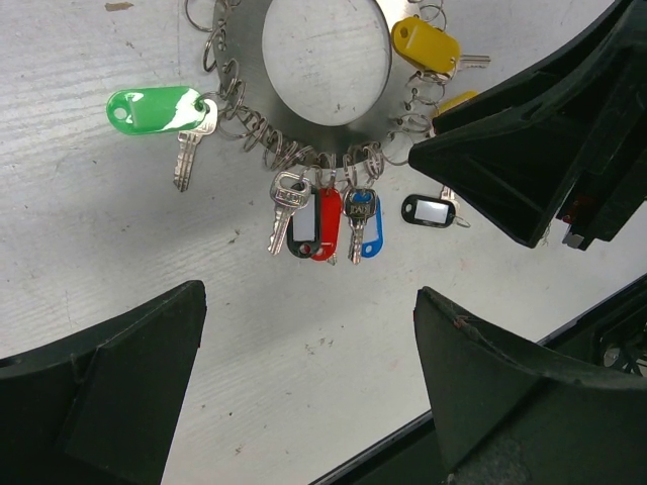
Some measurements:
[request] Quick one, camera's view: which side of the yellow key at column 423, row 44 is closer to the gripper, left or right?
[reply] left
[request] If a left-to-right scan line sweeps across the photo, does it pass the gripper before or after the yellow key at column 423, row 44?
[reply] before
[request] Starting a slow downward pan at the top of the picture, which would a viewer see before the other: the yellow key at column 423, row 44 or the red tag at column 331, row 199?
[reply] the yellow key
